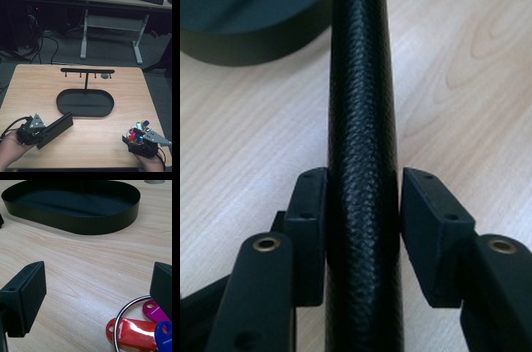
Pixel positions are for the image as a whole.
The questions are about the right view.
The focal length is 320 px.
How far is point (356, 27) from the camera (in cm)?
12.8
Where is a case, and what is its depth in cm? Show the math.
Position in the image: (361, 110)
Edge pixels: (328, 176), (397, 176)
Apparent size = 397 - 328 = 69 px
Real size ≈ 2.3 cm
Distance = focal length × real size / apparent size = 320 × 2.3 / 69 = 10.7 cm
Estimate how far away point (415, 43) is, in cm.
21.9
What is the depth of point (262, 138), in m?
0.20
